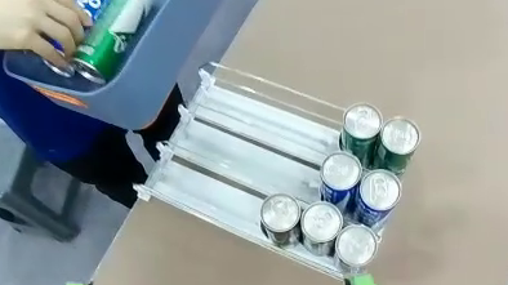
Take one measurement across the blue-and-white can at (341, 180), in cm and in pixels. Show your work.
Real size ≈ 4.9 cm
Opposite edges: (320, 172), (356, 186)
Apparent size = √((356 - 320)² + (186 - 172)²) = 39 px
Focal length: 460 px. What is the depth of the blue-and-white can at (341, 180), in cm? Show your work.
Depth = focal length · real size / apparent size = 460 · 4.9 / 39 = 57.8 cm
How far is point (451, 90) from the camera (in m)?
0.724
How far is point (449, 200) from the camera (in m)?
0.657
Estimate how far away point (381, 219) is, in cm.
58.8
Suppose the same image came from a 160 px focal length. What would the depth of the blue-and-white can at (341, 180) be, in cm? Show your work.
Depth = focal length · real size / apparent size = 160 · 4.9 / 39 = 20.1 cm
